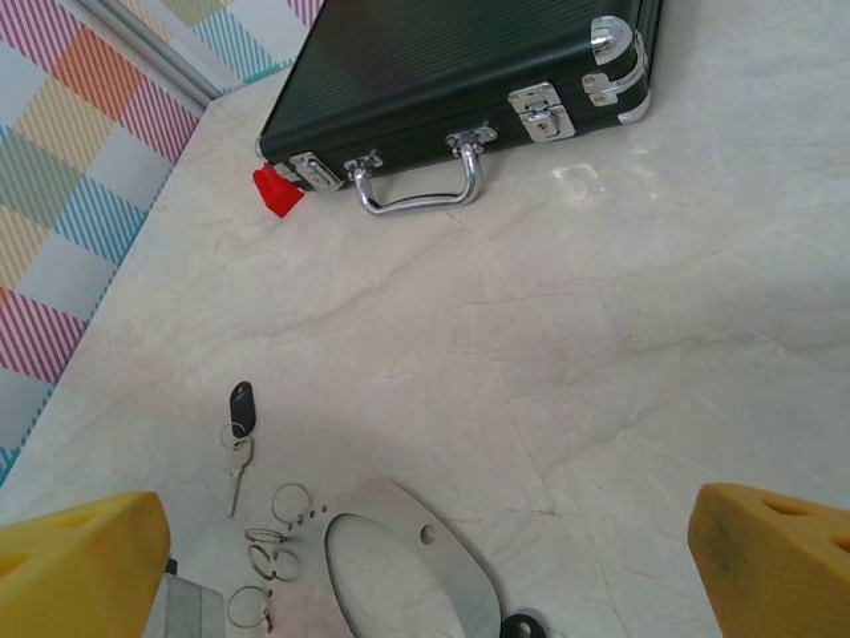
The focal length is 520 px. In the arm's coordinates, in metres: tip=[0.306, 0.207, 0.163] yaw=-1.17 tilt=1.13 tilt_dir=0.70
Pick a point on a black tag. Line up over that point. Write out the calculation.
Black tag: pixel (243, 412)
Spot straight below the gripper: (638, 595)
Offset right in the picture ~ -0.249 m
Offset up in the picture ~ 0.135 m
Picture right, in the arm's axes = (cos(yaw), sin(yaw)) = (cos(-1.17), sin(-1.17)) = (0.390, -0.921)
Picture up, in the arm's axes = (-sin(yaw), cos(yaw)) = (0.921, 0.390)
Move = offset right * picture right + offset up * picture up = -0.249 * (0.390, -0.921) + 0.135 * (0.921, 0.390) = (0.027, 0.282) m
Goal = tip + move = (0.306, 0.207) + (0.027, 0.282) = (0.333, 0.489) m
Length of the move = sqrt(0.027**2 + 0.282**2) = 0.283 m
Lined up before moving (within 0.02 m)? 0.283 >= 0.02, so no
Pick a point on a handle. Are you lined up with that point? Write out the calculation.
Handle: pixel (468, 145)
Spot straight below the gripper: (638, 595)
Offset right in the picture ~ -0.036 m
Offset up in the picture ~ 0.250 m
Picture right, in the arm's axes = (cos(yaw), sin(yaw)) = (cos(-1.17), sin(-1.17)) = (0.390, -0.921)
Picture up, in the arm's axes = (-sin(yaw), cos(yaw)) = (0.921, 0.390)
Move = offset right * picture right + offset up * picture up = -0.036 * (0.390, -0.921) + 0.250 * (0.921, 0.390) = (0.216, 0.131) m
Goal = tip + move = (0.306, 0.207) + (0.216, 0.131) = (0.522, 0.338) m
Length of the move = sqrt(0.216**2 + 0.131**2) = 0.253 m
Lined up (within 0.02 m)? 0.253 >= 0.02, so no
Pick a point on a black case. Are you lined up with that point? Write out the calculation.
Black case: pixel (391, 76)
Spot straight below the gripper: (638, 595)
Offset right in the picture ~ -0.070 m
Offset up in the picture ~ 0.304 m
Picture right, in the arm's axes = (cos(yaw), sin(yaw)) = (cos(-1.17), sin(-1.17)) = (0.390, -0.921)
Picture up, in the arm's axes = (-sin(yaw), cos(yaw)) = (0.921, 0.390)
Move = offset right * picture right + offset up * picture up = -0.070 * (0.390, -0.921) + 0.304 * (0.921, 0.390) = (0.253, 0.183) m
Goal = tip + move = (0.306, 0.207) + (0.253, 0.183) = (0.559, 0.390) m
Length of the move = sqrt(0.253**2 + 0.183**2) = 0.312 m
Lined up (within 0.02 m)? 0.312 >= 0.02, so no
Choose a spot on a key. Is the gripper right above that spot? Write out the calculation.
Key: pixel (241, 457)
Spot straight below the gripper: (638, 595)
Offset right in the picture ~ -0.247 m
Offset up in the picture ~ 0.101 m
Picture right, in the arm's axes = (cos(yaw), sin(yaw)) = (cos(-1.17), sin(-1.17)) = (0.390, -0.921)
Picture up, in the arm's axes = (-sin(yaw), cos(yaw)) = (0.921, 0.390)
Move = offset right * picture right + offset up * picture up = -0.247 * (0.390, -0.921) + 0.101 * (0.921, 0.390) = (-0.003, 0.267) m
Goal = tip + move = (0.306, 0.207) + (-0.003, 0.267) = (0.303, 0.474) m
Length of the move = sqrt((-0.003)**2 + 0.267**2) = 0.267 m
Lined up (within 0.02 m)? 0.267 >= 0.02, so no
